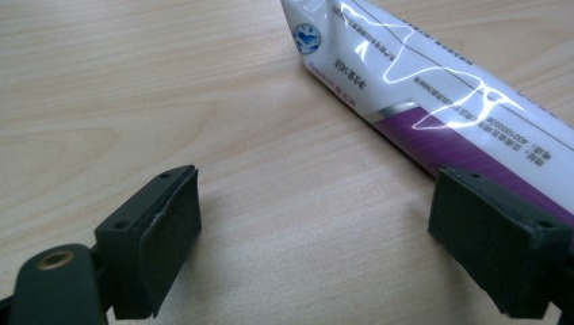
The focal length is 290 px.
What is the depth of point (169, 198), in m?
0.073
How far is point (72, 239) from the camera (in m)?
0.100
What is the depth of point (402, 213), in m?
0.105
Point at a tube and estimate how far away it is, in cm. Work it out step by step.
Position in the image: (460, 122)
Edges: (403, 150), (464, 57)
Size in the image = sqrt((464 - 403)^2 + (150 - 57)^2) = 111 px
Real size ≈ 3.8 cm
Distance = focal length * real size / size in the image = 290 * 3.8 / 111 = 9.9 cm
